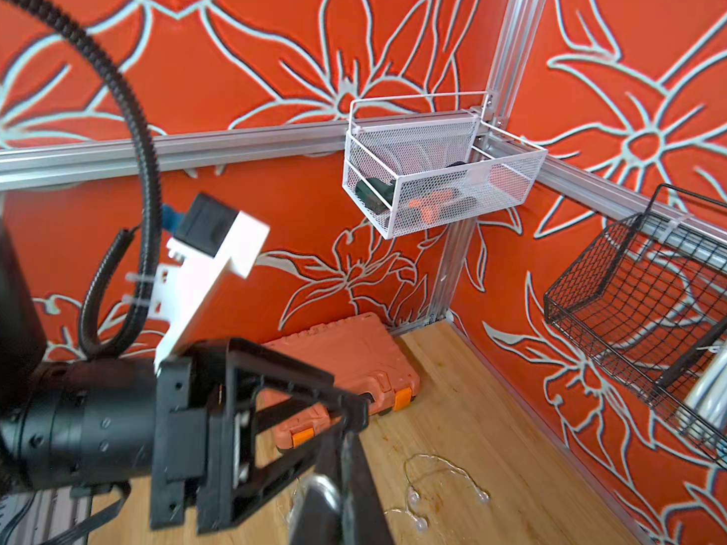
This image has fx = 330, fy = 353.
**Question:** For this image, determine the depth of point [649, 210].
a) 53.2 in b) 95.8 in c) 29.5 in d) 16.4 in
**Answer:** d

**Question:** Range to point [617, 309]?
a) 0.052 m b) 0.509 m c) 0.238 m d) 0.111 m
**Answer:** b

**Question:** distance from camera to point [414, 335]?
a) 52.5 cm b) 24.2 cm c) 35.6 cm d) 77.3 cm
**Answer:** d

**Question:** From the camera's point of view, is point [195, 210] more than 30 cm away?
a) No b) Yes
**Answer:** a

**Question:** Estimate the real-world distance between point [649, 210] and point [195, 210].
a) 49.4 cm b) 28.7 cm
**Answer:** a

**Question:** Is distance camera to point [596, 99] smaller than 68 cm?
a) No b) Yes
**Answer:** b

